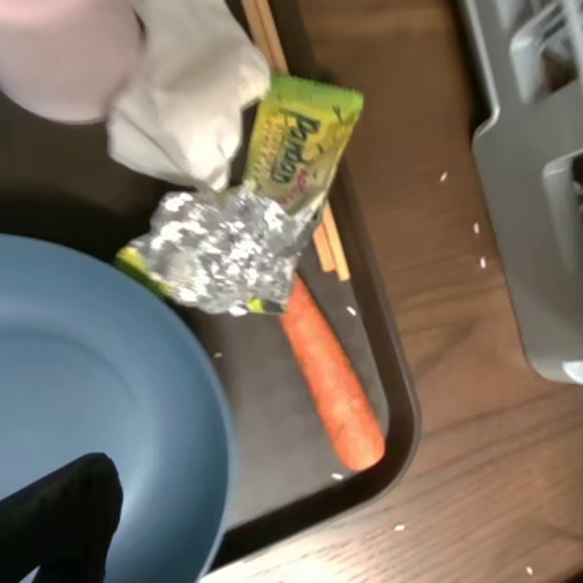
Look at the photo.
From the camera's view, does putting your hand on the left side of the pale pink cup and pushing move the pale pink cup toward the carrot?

yes

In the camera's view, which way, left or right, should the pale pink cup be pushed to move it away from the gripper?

left

